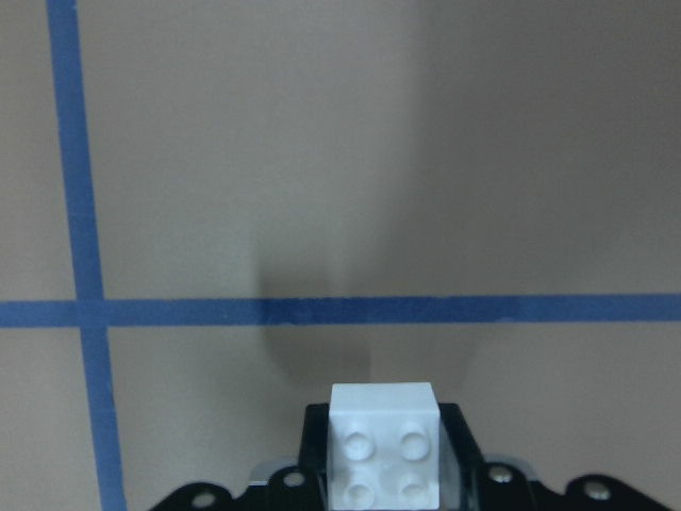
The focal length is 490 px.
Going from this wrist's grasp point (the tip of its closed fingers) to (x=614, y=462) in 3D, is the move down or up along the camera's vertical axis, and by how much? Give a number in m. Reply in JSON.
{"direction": "down", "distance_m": 0.021}

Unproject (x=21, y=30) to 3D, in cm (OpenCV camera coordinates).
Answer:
(-11.1, -7.7, 16.8)

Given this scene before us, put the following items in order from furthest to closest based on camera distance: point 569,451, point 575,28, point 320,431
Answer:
point 569,451
point 575,28
point 320,431

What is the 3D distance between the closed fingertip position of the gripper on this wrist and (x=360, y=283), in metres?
0.05

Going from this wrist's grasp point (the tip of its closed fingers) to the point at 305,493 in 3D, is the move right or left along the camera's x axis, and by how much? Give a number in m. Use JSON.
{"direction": "left", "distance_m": 0.020}

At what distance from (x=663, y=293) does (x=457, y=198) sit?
0.08 meters

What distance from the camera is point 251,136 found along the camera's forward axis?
17.4cm

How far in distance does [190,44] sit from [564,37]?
0.414ft

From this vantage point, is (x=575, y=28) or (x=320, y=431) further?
(x=575, y=28)

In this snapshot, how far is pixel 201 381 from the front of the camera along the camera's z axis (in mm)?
185

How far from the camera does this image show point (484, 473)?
114 mm

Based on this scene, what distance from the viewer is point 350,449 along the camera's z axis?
139 mm

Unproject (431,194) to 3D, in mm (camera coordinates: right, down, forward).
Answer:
(30, -21, 173)

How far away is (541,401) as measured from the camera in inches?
7.21

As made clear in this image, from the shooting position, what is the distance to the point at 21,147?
0.17 m

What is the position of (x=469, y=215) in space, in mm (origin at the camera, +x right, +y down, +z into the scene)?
(44, -14, 174)

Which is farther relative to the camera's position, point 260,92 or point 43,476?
point 43,476

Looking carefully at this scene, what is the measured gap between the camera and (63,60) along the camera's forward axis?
169 millimetres

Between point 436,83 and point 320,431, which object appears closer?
point 320,431

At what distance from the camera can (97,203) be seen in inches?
6.98

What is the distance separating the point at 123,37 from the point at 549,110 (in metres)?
0.15

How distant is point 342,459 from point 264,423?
5.7 centimetres

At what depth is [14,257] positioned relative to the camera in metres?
0.18

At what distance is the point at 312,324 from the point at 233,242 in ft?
0.14

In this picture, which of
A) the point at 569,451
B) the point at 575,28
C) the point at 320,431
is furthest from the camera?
the point at 569,451

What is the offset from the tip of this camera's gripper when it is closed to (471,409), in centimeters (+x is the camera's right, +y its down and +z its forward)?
(3.6, -0.1, 2.4)

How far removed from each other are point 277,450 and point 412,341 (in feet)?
0.22
